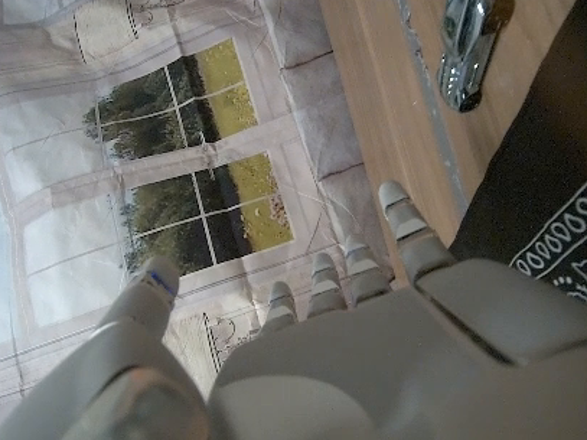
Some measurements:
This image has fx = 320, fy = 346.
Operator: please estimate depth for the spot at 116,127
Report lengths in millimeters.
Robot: Approximately 526 millimeters.
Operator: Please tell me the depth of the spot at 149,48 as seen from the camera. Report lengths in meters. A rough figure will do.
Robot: It's about 0.57 meters away.
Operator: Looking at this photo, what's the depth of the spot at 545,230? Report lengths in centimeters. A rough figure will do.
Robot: 17 centimeters, roughly.
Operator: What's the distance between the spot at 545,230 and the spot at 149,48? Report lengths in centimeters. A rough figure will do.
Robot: Just about 62 centimeters.
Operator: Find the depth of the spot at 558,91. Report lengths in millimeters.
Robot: Around 148 millimeters.
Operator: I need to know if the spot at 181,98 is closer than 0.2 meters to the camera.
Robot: no
